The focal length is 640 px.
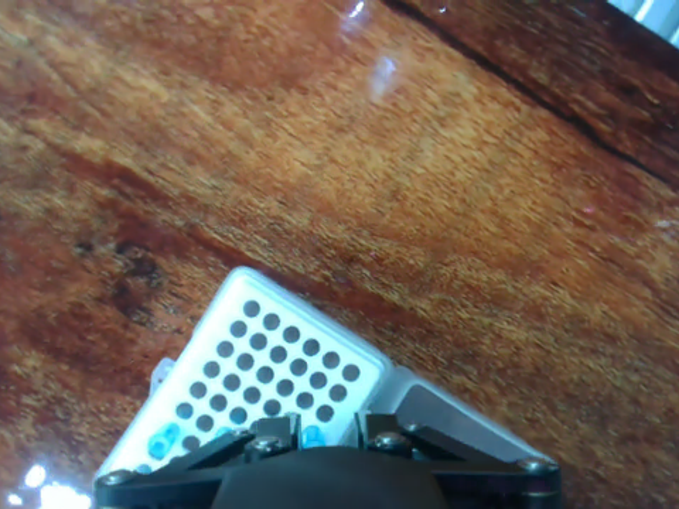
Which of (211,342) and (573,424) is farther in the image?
(573,424)

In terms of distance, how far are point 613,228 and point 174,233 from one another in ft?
0.765

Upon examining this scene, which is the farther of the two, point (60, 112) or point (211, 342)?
point (60, 112)

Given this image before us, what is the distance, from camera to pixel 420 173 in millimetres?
340

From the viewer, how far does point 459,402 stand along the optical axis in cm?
31.0

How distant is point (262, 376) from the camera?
281mm

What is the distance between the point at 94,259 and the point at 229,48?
0.433ft

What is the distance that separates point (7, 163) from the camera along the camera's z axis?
0.335 m

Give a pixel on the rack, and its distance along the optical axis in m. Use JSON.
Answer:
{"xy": [279, 359], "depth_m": 0.281}

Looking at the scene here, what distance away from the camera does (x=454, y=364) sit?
33.9 cm

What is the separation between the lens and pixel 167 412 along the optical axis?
0.282 m

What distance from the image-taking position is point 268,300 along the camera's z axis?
284 mm

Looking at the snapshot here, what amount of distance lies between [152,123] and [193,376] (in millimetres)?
139

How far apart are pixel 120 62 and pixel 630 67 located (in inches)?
10.66

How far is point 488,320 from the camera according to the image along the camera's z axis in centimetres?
34.0

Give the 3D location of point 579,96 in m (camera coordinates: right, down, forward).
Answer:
(0.128, -0.084, 0.342)

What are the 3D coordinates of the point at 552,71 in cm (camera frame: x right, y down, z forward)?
(11.4, -9.8, 34.2)
